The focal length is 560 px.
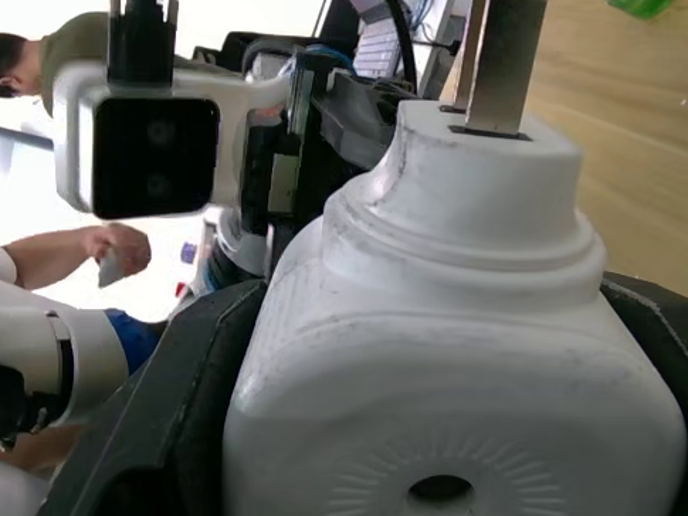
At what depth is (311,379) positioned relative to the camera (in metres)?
0.06

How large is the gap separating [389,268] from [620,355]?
28mm

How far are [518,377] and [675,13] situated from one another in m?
0.36

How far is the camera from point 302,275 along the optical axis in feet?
0.24

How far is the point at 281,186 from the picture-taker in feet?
0.56

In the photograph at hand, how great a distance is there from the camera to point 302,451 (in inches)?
2.55

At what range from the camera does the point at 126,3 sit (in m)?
0.16

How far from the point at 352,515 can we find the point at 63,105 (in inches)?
5.94

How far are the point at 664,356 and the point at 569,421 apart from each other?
19 millimetres

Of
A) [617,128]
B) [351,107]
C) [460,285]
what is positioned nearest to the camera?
[460,285]

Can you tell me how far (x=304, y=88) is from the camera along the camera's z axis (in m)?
0.17

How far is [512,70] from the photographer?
0.07 meters

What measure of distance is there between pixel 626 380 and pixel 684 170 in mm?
284

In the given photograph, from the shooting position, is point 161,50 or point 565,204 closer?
point 565,204

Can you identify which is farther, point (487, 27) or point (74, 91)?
point (74, 91)

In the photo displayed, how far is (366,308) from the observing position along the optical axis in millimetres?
64

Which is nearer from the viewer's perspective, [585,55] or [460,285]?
[460,285]

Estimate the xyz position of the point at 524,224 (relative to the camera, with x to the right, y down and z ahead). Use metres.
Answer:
(0.021, -0.004, 0.063)

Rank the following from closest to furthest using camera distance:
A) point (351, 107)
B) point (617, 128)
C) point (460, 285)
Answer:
1. point (460, 285)
2. point (351, 107)
3. point (617, 128)

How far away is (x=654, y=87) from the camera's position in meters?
0.33

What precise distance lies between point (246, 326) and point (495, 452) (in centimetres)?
3.7

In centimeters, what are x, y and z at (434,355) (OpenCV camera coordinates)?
(1.0, 1.1, 6.0)

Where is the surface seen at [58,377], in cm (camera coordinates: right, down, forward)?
(-15.7, 6.6, 31.4)
